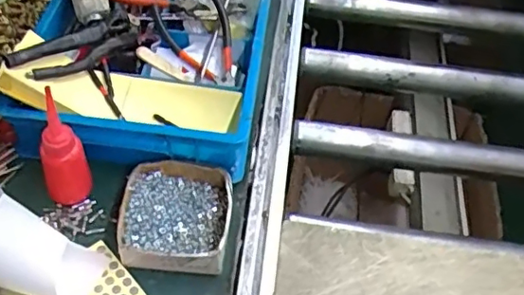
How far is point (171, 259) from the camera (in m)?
0.598
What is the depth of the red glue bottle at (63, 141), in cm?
60.6
